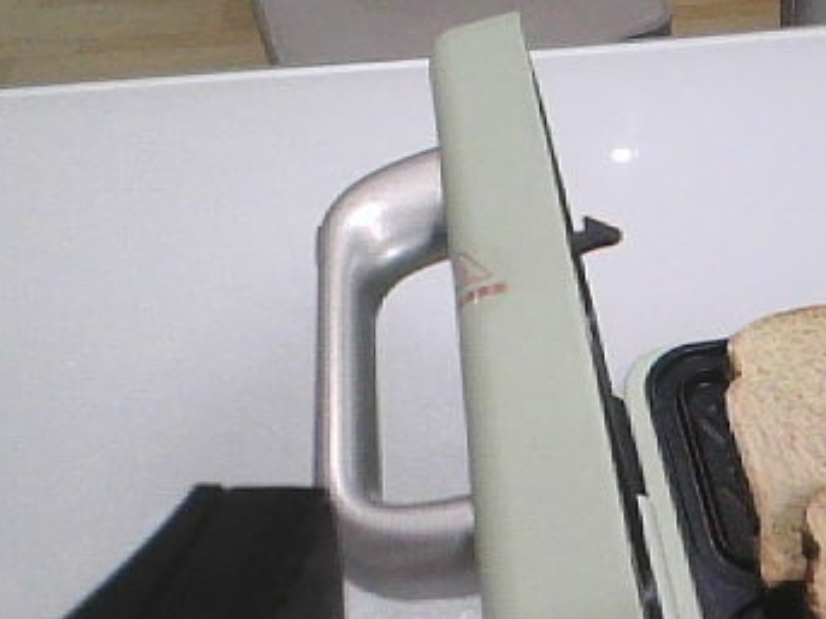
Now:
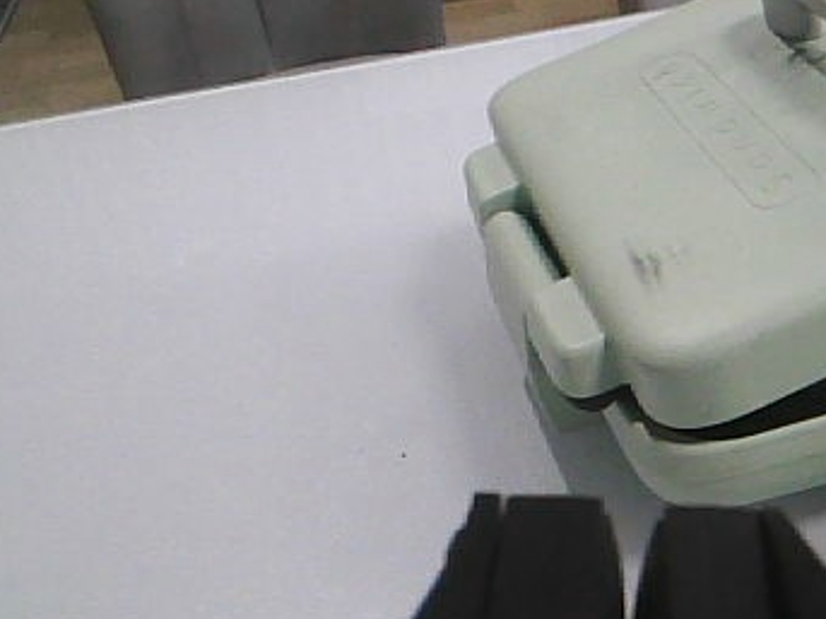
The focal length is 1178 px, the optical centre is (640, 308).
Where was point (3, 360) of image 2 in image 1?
[70, 478]
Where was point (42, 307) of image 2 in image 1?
[116, 399]
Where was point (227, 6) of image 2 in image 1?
out of view
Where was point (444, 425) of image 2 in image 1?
out of view
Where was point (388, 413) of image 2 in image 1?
out of view
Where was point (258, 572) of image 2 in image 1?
out of view
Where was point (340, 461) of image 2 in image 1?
out of view
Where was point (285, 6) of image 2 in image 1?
out of view
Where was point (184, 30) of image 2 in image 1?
out of view
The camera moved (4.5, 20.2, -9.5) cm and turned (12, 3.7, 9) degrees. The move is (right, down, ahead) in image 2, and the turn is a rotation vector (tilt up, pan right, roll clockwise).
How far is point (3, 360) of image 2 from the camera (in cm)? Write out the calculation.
Same point in image 1: (70, 478)
Lens distortion: small
Without the rotation = (70, 478) rotated by (-12, -3.7, -9) degrees = (-10, 857)
Parallax in y = 857 - 360 = 497 px
Pixels from centre = 857 - 308 = 549 px
Depth = (focal length × move down - pixels from centre × move ahead) / parallax = (1178 × 20.2 - 549 × (-9.5)) / 497 = (23795.6 - (-5215.5)) / 497 = 29011.1 / 497 = 58.4 cm
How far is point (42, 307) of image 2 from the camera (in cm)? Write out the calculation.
Same point in image 1: (116, 399)
Lens distortion: small
Without the rotation = (116, 399) rotated by (-12, -3.7, -9) degrees = (37, 757)
Parallax in y = 757 - 307 = 450 px
Pixels from centre = 757 - 308 = 449 px
Depth = (focal length × move down - pixels from centre × move ahead) / parallax = (1178 × 20.2 - 449 × (-9.5)) / 450 = (23795.6 - (-4265.5)) / 450 = 28061.1 / 450 = 62.4 cm
